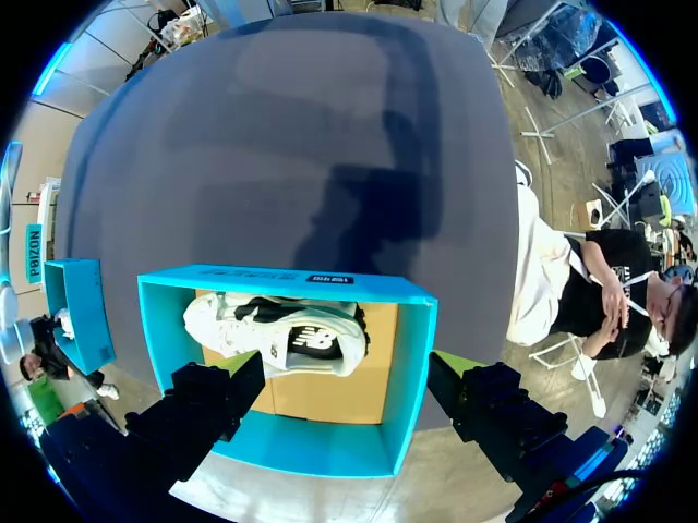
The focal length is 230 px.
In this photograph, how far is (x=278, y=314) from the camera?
28.1 cm

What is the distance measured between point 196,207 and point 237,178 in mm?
96

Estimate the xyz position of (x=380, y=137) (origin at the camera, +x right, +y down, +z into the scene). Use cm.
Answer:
(5.3, -21.1, 33.3)

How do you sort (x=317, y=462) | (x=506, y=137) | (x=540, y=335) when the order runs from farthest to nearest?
(x=540, y=335) > (x=506, y=137) > (x=317, y=462)

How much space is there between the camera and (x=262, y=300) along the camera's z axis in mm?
308

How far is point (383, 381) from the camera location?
0.367 metres

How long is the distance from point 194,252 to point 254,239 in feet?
0.419

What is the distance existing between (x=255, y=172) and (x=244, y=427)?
1.499 feet

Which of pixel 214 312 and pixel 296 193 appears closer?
pixel 214 312

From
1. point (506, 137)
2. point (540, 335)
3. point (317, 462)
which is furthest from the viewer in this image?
point (540, 335)

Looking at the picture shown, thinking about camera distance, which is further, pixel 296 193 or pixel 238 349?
pixel 296 193

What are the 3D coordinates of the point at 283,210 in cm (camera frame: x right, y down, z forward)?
(-10.1, -8.8, 34.4)

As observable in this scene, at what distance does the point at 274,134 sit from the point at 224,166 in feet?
0.342

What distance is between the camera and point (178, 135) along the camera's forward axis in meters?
0.327

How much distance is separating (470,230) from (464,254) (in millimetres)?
43

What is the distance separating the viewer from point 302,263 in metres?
0.352

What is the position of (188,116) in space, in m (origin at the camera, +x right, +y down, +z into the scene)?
(-0.340, -0.322, 0.323)

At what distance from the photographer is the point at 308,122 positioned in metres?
0.330

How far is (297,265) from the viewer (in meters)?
0.352

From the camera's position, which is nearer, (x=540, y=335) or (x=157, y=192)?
(x=157, y=192)

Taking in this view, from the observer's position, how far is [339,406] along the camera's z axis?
0.371 meters

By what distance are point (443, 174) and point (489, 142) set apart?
14.0 centimetres

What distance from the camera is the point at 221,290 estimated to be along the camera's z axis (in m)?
0.214
